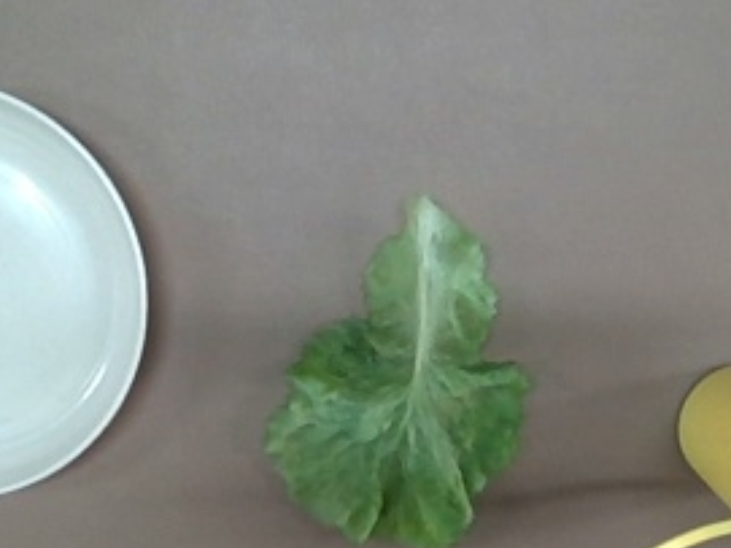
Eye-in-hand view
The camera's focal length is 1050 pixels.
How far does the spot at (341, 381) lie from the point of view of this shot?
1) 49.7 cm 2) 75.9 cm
1) 49.7 cm
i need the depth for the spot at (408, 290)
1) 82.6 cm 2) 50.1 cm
2) 50.1 cm
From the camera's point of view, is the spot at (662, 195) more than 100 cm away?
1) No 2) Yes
1) No
